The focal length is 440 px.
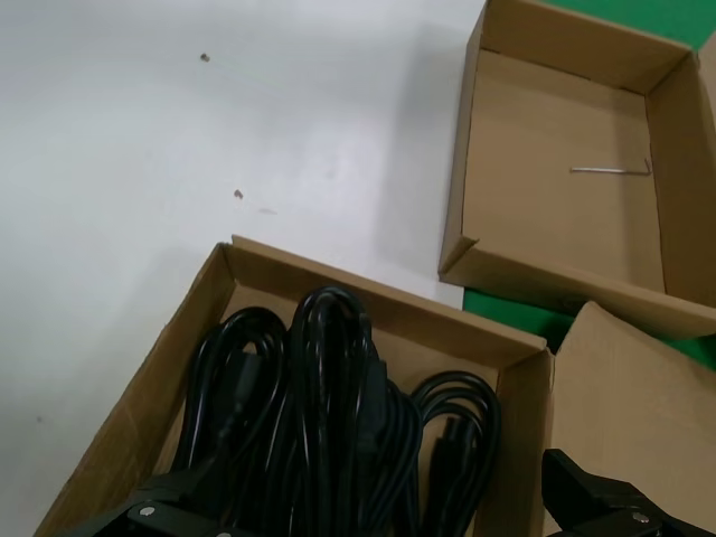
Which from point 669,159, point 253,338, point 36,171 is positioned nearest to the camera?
point 253,338

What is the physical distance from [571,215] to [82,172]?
1.149 feet

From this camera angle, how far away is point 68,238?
269 mm

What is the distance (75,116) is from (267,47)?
0.154 m

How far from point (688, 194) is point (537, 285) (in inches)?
6.59

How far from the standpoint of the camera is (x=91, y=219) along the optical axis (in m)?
0.276

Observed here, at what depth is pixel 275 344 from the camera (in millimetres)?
239

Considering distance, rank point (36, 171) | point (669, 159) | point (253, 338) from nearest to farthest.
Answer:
point (253, 338)
point (36, 171)
point (669, 159)

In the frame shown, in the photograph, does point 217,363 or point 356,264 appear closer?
point 217,363

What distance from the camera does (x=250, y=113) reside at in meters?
0.327

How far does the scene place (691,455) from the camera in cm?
23.8

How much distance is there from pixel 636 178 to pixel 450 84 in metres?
0.173

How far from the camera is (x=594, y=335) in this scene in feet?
0.809

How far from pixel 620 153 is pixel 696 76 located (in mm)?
79

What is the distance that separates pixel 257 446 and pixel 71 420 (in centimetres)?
10.3

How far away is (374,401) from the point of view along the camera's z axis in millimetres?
204

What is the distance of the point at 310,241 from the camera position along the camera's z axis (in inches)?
11.50

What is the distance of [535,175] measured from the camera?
34.4 cm

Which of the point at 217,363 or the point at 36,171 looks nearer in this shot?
the point at 217,363

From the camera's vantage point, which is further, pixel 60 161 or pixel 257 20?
pixel 257 20

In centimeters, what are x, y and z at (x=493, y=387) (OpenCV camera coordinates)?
(8.1, 7.0, 26.4)

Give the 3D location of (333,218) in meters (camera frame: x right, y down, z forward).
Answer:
(-0.018, -0.036, 0.302)

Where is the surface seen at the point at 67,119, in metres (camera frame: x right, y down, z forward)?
(-0.204, -0.106, 0.303)
